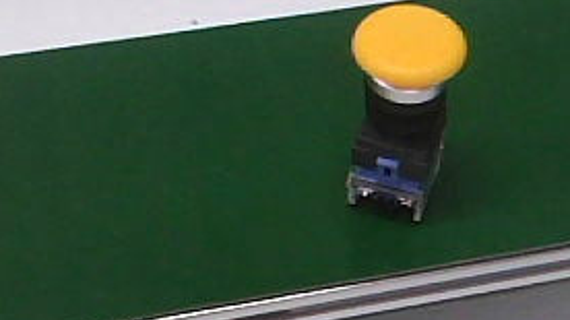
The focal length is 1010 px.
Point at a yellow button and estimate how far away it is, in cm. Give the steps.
Location: (409, 48)
Edge pixels: (352, 46), (465, 46)
Apparent size = 465 - 352 = 113 px
Real size ~ 3.7 cm
Depth = focal length * real size / apparent size = 1010 * 3.7 / 113 = 33.1 cm
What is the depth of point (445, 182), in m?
0.40
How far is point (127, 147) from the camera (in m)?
0.41
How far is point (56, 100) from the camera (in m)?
0.43
